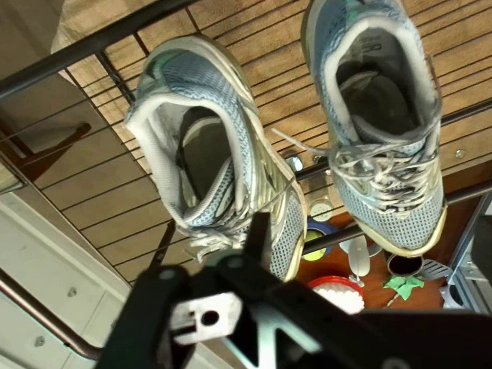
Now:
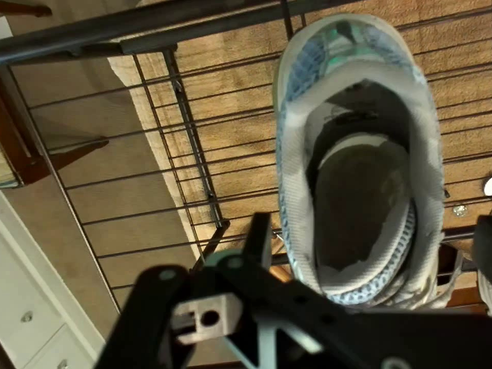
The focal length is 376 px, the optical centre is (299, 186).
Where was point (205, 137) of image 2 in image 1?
hidden
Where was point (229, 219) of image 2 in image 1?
hidden
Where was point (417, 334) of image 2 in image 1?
on the gripper
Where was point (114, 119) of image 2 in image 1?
[89, 105]
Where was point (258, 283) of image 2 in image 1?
on the gripper
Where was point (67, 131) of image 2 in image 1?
[51, 125]
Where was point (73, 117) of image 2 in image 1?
[52, 112]
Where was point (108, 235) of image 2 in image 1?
[118, 209]
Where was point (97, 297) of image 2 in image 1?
[126, 264]
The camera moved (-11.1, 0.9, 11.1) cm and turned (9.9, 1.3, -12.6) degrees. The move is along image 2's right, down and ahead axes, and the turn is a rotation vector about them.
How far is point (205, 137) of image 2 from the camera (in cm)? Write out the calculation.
In image 1: hidden, so can't triangulate
Depth ~ 56.6 cm
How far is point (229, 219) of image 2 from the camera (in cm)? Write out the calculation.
In image 1: hidden, so can't triangulate
Depth ~ 61.0 cm
